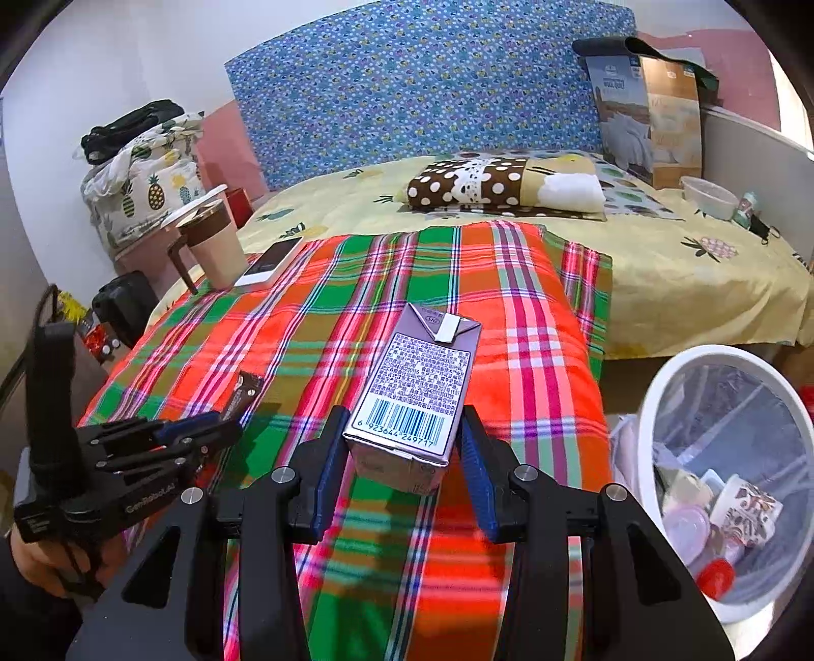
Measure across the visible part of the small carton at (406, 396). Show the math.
Physical span: about 3.6 cm
Edges: (364, 385), (460, 411)
Span in pixels = sqrt((460 - 364)^2 + (411 - 385)^2) = 99 px
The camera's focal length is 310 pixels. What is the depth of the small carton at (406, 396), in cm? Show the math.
Depth = focal length * physical span / span in pixels = 310 * 3.6 / 99 = 11.3 cm
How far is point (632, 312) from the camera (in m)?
0.435
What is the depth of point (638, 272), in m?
0.413
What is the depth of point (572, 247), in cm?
42.8
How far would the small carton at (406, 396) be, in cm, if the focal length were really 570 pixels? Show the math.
Depth = focal length * physical span / span in pixels = 570 * 3.6 / 99 = 20.7 cm
